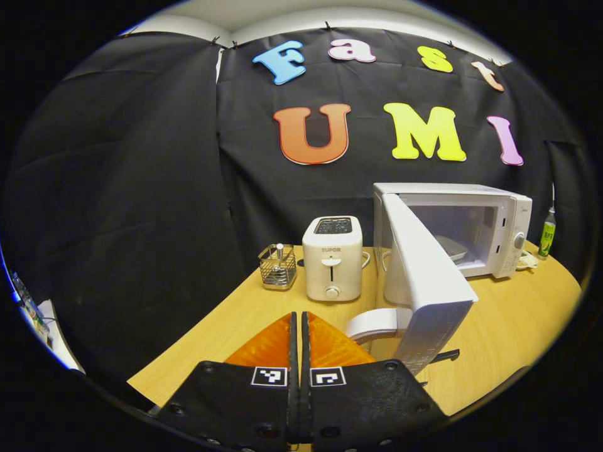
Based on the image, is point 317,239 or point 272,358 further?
point 317,239

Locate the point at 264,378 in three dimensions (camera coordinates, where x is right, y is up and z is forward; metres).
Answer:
(-0.015, -0.069, 0.057)

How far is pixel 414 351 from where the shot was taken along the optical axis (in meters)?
0.09

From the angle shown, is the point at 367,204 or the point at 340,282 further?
the point at 367,204

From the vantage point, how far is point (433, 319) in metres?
0.08

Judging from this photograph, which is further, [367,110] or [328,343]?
[367,110]

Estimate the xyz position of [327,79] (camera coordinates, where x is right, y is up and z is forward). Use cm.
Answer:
(10.6, 70.8, 63.1)

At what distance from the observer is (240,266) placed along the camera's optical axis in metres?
0.85

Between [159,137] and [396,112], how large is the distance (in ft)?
2.97

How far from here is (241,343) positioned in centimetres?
28.6

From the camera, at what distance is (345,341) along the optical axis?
0.10m

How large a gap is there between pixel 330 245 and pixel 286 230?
0.46 metres

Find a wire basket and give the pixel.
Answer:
(277, 267)

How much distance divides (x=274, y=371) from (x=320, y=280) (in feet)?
1.10

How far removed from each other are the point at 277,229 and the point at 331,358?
0.75 m

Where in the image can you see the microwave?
[488, 216]

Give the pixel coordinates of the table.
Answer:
[507,326]

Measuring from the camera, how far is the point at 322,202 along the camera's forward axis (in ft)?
2.44

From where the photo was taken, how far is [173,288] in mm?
609

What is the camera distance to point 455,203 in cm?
31.2

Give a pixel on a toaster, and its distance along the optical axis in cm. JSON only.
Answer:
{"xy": [333, 257], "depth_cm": 36.7}
